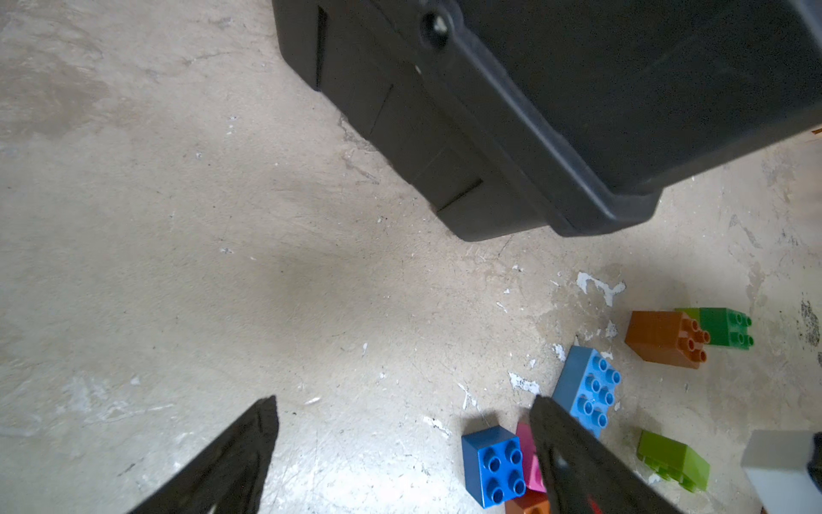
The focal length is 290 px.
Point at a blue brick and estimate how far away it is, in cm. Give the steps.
Position in the image: (492, 452)
Edge pixels: (464, 470), (522, 464)
Size in pixels = sqrt((522 - 464)^2 + (470 - 464)^2) = 58 px
True size: about 3.5 cm
Distance from the camera = focal length * true size / size in pixels = 290 * 3.5 / 58 = 17.5 cm
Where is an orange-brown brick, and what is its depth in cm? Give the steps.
Position in the image: (666, 338)
Edge pixels: (663, 363), (672, 311)
Size in pixels = sqrt((672 - 663)^2 + (363 - 311)^2) = 53 px
True size: about 4.3 cm
Distance from the camera = focal length * true size / size in pixels = 290 * 4.3 / 53 = 23.5 cm
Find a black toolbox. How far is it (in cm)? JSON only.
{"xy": [537, 111], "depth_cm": 9.9}
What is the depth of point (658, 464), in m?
0.233
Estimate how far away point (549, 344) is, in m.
0.228
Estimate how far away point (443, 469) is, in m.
0.184
